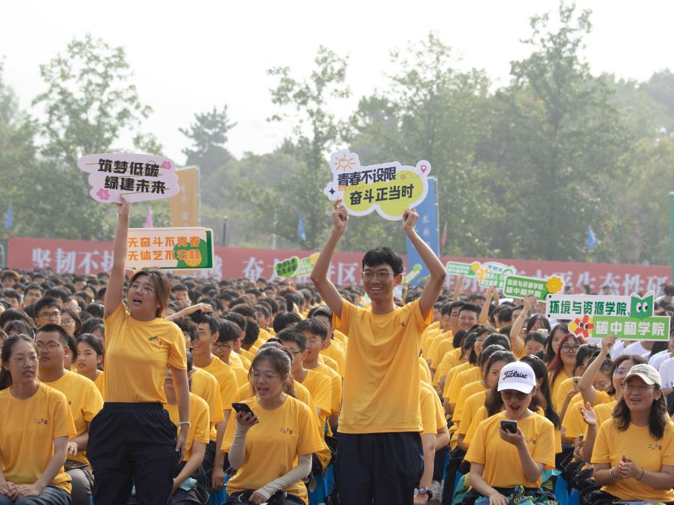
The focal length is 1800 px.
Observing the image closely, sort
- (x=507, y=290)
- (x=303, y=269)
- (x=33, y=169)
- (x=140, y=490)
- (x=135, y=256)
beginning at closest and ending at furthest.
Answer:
(x=140, y=490) → (x=135, y=256) → (x=507, y=290) → (x=303, y=269) → (x=33, y=169)

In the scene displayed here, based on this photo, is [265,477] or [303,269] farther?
[303,269]

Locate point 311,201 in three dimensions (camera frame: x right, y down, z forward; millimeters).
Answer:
(-837, -1710, 59635)

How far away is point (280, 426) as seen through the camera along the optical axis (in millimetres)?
9924

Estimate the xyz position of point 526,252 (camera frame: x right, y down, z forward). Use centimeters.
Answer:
(733, -1, 6939)

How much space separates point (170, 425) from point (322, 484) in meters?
2.97

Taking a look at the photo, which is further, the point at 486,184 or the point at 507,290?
the point at 486,184

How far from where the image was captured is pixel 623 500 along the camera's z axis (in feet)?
33.4

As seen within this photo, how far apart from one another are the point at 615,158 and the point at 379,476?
59903 millimetres

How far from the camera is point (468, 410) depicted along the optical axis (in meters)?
11.6

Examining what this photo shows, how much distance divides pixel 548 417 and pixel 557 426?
11 cm

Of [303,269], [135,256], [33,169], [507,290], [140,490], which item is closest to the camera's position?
[140,490]

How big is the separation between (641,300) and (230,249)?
37834 millimetres

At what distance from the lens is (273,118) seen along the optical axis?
57.2 metres

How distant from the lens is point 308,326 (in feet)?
41.9

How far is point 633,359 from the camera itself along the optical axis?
11.5 m

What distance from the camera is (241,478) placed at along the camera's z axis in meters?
9.95

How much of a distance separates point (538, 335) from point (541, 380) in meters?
3.91

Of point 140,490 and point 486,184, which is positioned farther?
point 486,184

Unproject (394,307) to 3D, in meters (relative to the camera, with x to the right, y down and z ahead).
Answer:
(0.28, 0.27, 8.72)

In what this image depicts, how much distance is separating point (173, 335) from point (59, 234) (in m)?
52.5

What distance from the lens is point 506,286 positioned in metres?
18.8

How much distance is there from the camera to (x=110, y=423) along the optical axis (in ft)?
28.7
